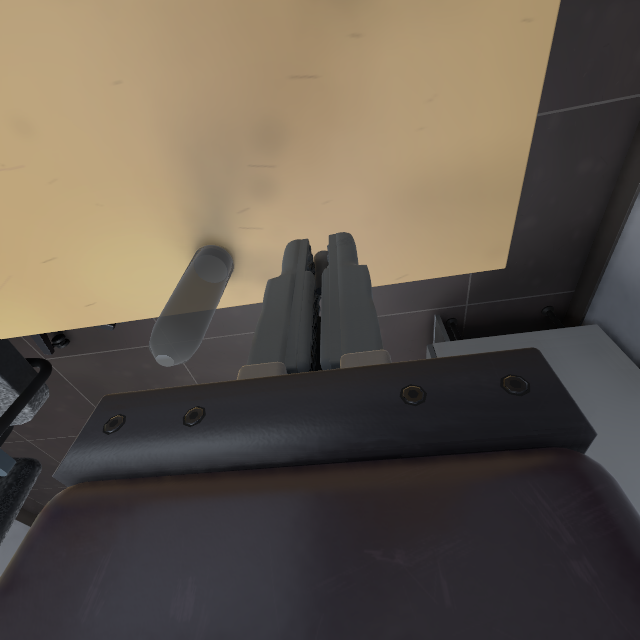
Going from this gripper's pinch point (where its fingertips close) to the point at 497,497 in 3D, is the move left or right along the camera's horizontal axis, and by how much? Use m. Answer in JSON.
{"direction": "right", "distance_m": 0.022}

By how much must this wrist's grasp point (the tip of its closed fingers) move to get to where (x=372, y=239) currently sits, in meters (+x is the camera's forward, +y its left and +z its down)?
(0.105, -0.039, -0.037)

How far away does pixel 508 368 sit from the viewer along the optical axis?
0.062m

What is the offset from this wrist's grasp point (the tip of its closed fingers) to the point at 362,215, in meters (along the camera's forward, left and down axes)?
(0.093, -0.030, -0.052)

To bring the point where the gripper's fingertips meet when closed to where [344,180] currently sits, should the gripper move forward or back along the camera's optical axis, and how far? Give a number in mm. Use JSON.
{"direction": "forward", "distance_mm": 77}

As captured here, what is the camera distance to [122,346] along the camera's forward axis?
140.6cm

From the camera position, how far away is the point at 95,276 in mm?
283

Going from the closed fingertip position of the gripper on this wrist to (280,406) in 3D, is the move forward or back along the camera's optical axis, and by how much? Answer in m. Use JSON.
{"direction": "back", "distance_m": 0.087}

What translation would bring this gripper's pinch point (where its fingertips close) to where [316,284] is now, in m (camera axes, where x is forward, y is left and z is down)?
(-0.015, 0.003, 0.011)

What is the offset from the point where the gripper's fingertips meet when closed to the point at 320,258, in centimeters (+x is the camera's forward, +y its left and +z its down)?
(-0.4, 0.2, -0.2)

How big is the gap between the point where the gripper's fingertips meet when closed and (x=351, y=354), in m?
0.077

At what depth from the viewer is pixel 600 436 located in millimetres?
825

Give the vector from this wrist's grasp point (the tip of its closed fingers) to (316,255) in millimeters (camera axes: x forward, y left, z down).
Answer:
(-1, 3, -4)

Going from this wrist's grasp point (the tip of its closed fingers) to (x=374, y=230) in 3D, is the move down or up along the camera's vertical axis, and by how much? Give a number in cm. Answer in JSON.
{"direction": "up", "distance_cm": 4.2}

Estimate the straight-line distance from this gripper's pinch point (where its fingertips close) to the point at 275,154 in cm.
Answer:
11.2

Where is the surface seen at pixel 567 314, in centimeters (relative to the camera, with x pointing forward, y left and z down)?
(124.6, -93.4, -2.1)

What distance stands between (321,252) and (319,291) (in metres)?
0.024

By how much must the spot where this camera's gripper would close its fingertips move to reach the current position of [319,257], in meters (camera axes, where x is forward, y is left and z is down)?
(-0.003, 0.002, -0.002)
